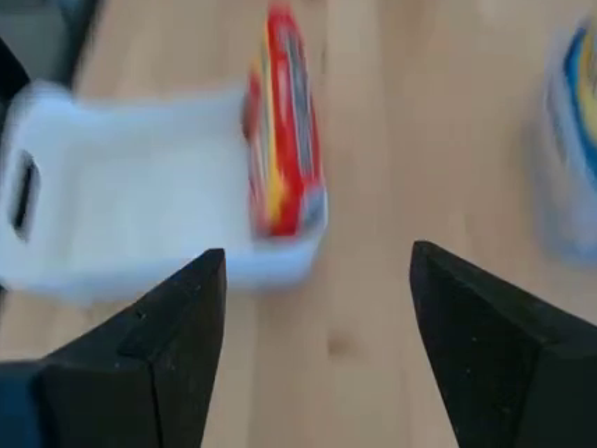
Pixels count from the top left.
Relative to the white tray located at <135, 201>, is the red-orange packet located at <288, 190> farther from or closer to the camera? closer
From the white tray located at <135, 201>, is the gripper toward the right or left edge of the image? right
Which side is the red-orange packet on compared to the white tray located at <135, 201> in the image, right or left? right
